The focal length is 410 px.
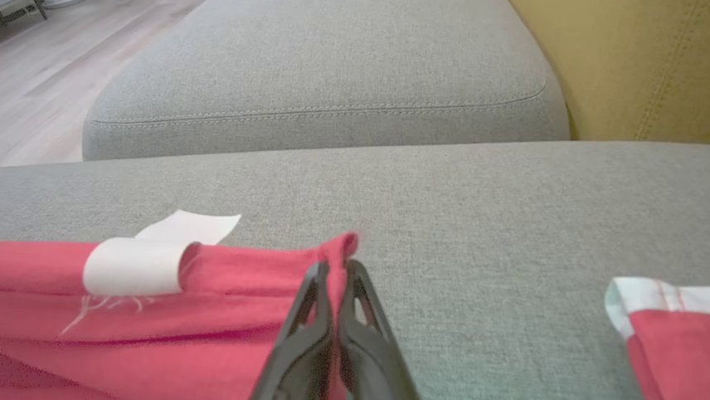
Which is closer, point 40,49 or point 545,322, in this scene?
point 545,322

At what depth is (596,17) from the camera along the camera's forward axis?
420 millimetres

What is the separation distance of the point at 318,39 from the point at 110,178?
0.299 m

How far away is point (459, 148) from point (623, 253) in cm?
13.5

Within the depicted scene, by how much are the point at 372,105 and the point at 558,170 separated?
20.6cm

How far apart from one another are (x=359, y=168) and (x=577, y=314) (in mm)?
150

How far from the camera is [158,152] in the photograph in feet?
1.433

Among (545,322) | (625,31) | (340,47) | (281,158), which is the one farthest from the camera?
(340,47)

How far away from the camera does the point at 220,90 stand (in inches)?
17.32

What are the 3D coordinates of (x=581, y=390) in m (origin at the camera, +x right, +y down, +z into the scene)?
(0.074, 0.062, 0.131)

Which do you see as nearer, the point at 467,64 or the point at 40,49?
the point at 467,64

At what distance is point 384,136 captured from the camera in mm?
410

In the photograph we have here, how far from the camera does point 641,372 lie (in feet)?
0.375

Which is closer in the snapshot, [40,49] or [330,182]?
[330,182]

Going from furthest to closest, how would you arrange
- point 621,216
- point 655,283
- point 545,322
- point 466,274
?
1. point 621,216
2. point 466,274
3. point 545,322
4. point 655,283

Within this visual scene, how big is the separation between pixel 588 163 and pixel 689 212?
0.202ft

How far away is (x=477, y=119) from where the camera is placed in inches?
15.85

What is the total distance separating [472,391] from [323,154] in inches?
7.60

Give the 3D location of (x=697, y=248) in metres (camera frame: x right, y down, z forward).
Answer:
(0.153, 0.022, 0.185)

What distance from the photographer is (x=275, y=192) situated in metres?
0.237

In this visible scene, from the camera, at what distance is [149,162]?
0.965ft

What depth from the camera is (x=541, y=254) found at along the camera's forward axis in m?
0.183

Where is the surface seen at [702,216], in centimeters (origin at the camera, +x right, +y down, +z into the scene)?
(17.0, 0.8, 20.5)
